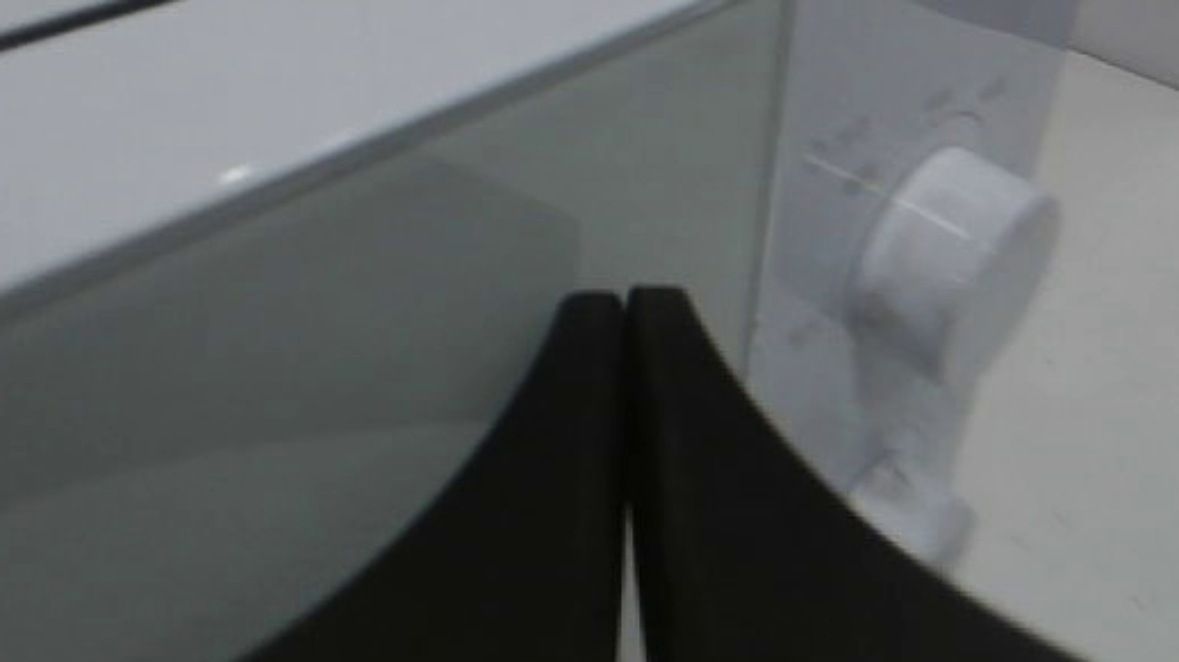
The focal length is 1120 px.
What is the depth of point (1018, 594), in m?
0.348
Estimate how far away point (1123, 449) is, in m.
0.399
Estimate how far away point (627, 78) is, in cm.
11.1
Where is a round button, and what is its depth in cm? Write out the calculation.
Pixel: (959, 246)
Opposite edges: (901, 353), (1004, 170)
Apparent size = sqrt((1004 - 901)**2 + (353 - 170)**2) = 210 px
Actual size ~ 3.3 cm
Depth = focal length * actual size / apparent size = 1120 * 3.3 / 210 = 17.6 cm
